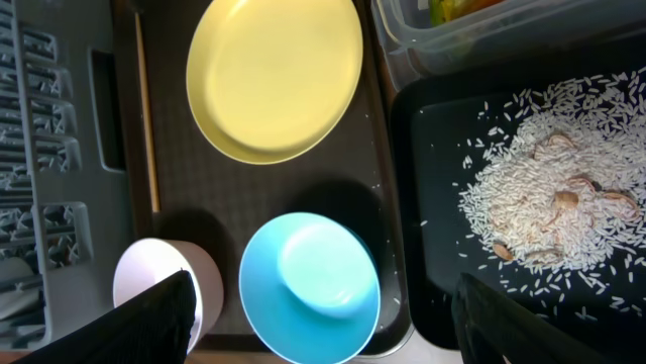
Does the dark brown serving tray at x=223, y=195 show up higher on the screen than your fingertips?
Yes
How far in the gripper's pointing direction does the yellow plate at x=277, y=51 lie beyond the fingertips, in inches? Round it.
Approx. 10 in
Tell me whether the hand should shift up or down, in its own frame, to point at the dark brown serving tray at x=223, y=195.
Down
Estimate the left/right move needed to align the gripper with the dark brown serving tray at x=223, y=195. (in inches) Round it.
Left 4 in
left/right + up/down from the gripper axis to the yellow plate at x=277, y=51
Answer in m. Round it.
Left 0.04 m, then up 0.05 m
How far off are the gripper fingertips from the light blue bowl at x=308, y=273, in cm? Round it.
Approx. 21 cm
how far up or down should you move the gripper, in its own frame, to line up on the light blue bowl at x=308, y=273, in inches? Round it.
Down 5 in
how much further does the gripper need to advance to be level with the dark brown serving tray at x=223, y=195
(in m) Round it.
Approx. 0.23 m
